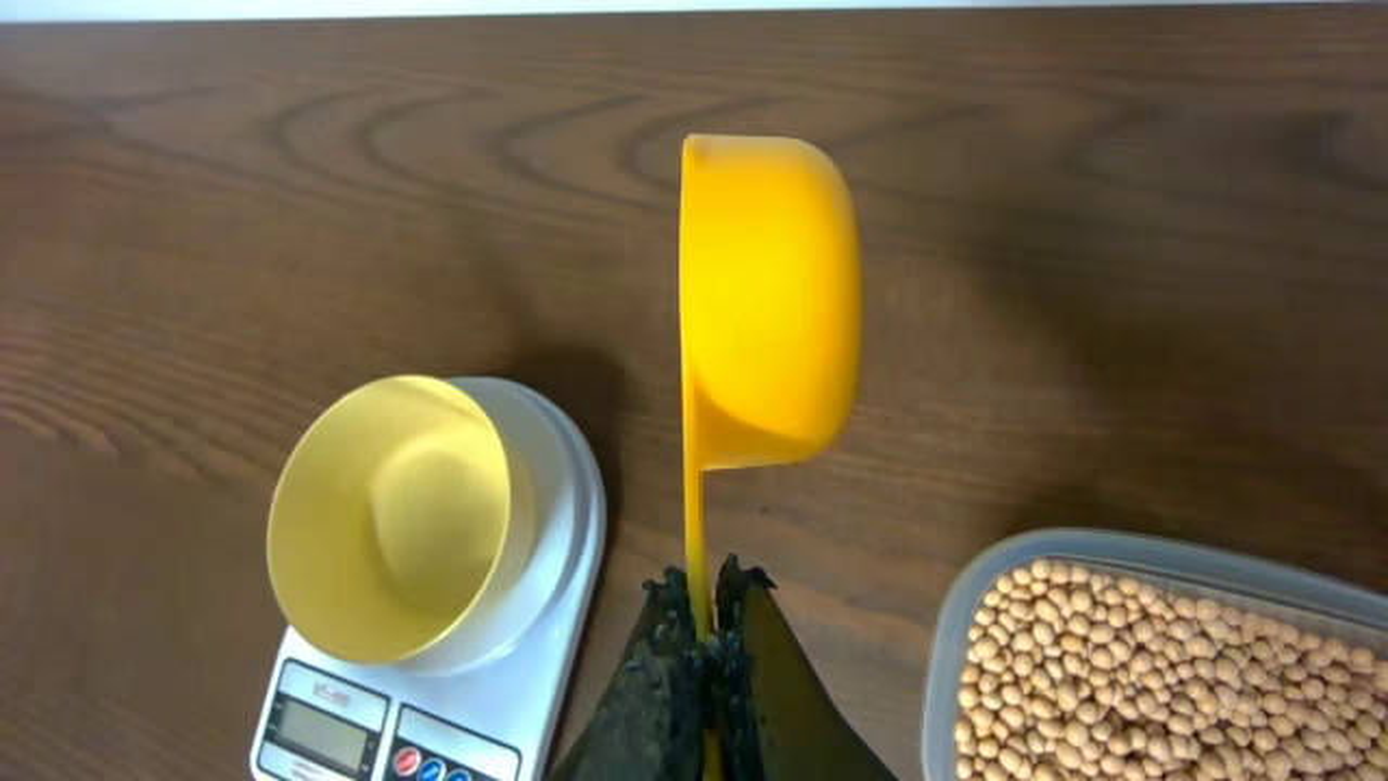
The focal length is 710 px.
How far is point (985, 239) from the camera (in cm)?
34.7
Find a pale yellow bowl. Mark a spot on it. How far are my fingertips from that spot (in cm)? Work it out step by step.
Where the fingertips would meet: pixel (685, 645), depth: about 9.5 cm
Pale yellow bowl: pixel (397, 532), depth: about 33.8 cm
Ahead = object depth - fingertip depth = 33.8 - 9.5 = 24.3 cm
Right of the fingertips: about -13.9 cm
Down from the fingertips: about 3.5 cm
Total distance = sqrt(ahead^2 + right^2 + down^2) = sqrt(24.3^2 + (-13.9)^2 + 3.5^2) = 28.2 cm
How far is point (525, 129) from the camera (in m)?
0.45
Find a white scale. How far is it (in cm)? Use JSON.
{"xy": [358, 723], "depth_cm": 33.4}
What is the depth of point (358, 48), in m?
0.51
